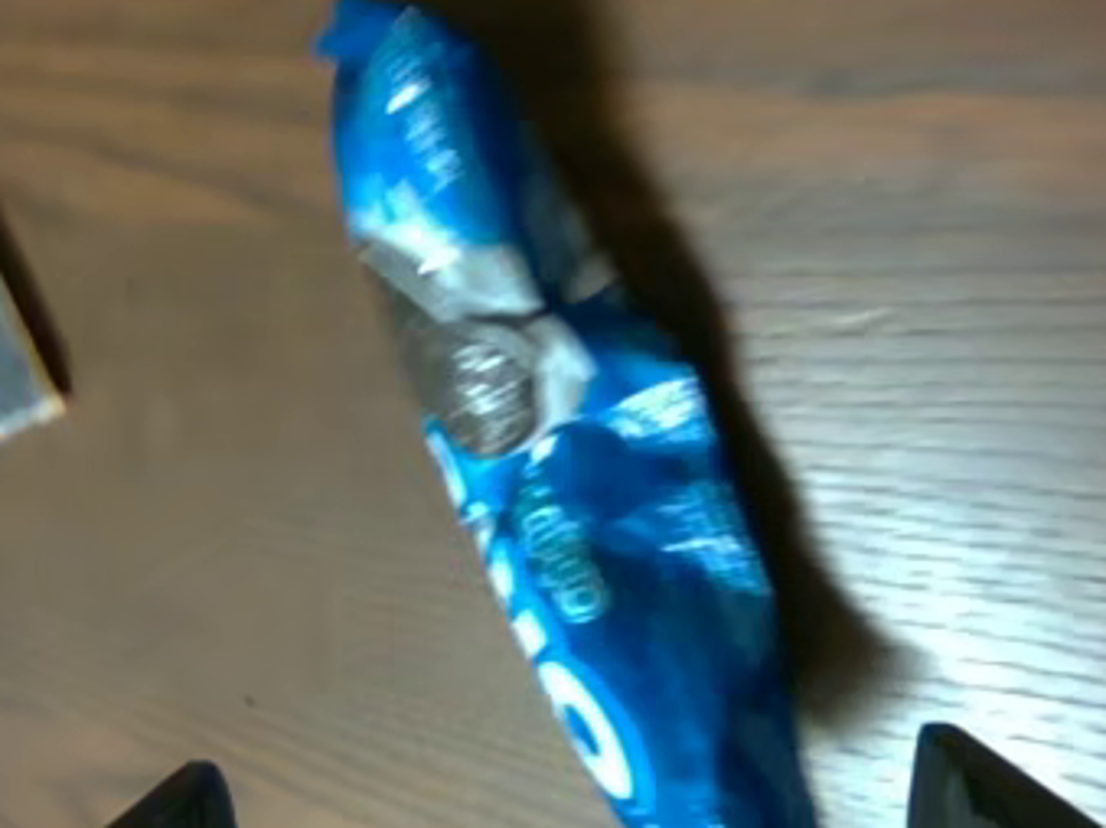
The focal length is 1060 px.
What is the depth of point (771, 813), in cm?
19.0
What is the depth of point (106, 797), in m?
0.382
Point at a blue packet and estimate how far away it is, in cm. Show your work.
Pixel: (569, 431)
Edge pixels: (457, 514), (706, 408)
Size in pixels = √((706 − 457)² + (514 − 408)²) = 271 px
Actual size ≈ 5.1 cm
Depth = focal length × actual size / size in pixels = 1060 × 5.1 / 271 = 19.9 cm
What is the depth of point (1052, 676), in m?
0.187
